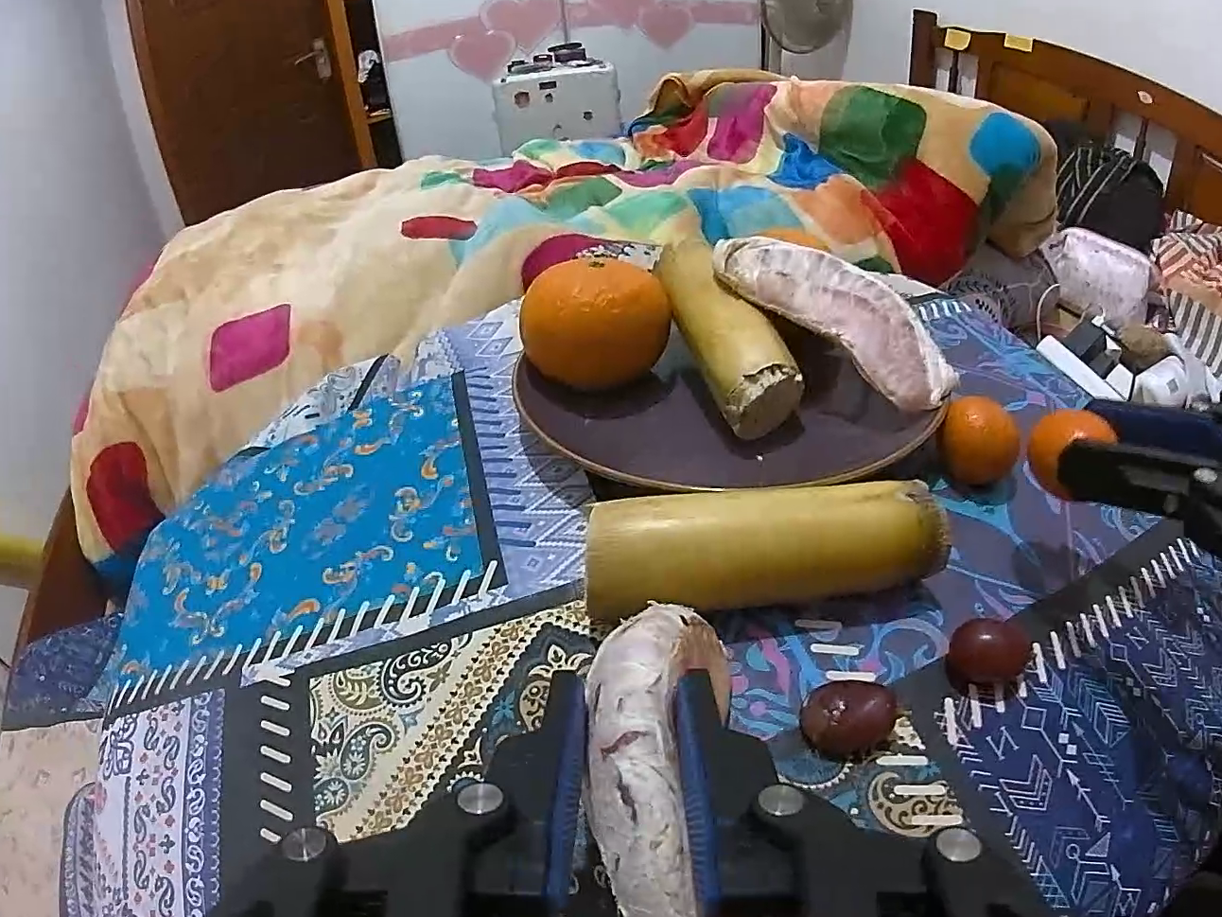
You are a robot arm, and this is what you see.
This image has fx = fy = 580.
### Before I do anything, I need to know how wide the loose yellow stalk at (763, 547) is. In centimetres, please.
3.4

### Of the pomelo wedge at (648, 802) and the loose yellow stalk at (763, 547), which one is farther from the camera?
loose yellow stalk

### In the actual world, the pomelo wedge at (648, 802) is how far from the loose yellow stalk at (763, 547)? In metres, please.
0.086

